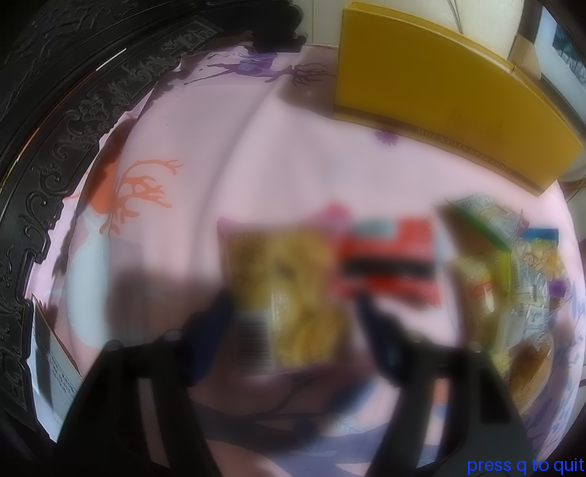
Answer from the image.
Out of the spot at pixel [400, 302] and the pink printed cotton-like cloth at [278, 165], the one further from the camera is the pink printed cotton-like cloth at [278, 165].
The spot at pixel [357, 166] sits 7.2 inches from the camera.
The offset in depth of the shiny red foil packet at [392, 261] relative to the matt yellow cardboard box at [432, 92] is -1.0 inches.
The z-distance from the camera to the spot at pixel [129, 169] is 6.6 inches.
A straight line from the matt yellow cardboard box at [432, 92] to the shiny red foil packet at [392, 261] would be 6.3 inches long.
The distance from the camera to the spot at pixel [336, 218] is 5.4 inches.
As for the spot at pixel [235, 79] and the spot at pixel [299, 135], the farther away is the spot at pixel [235, 79].
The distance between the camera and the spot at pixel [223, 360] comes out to 4.7 inches.
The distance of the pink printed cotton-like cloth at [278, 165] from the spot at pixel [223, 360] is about 6.0 inches.
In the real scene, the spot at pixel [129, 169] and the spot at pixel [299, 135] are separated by 6.6 inches, point to point.
